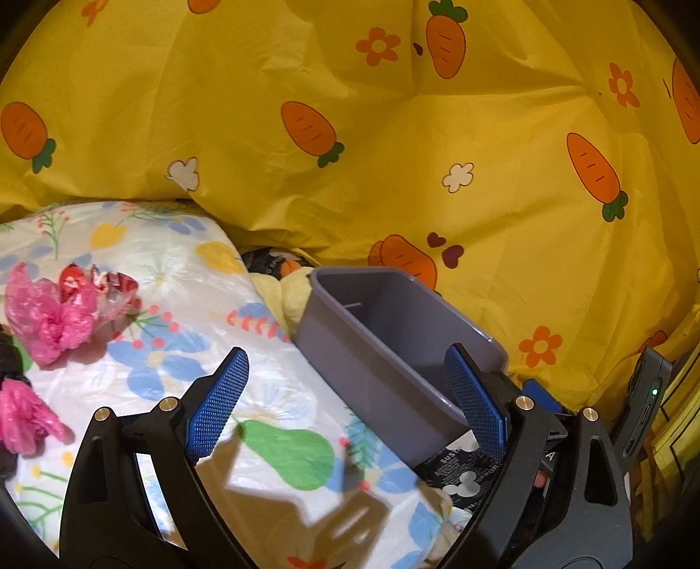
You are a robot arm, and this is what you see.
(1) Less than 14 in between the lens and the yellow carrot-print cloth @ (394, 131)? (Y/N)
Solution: N
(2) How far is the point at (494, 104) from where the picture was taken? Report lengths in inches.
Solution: 14.5
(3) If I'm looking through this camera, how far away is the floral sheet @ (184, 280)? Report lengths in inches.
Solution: 10.8
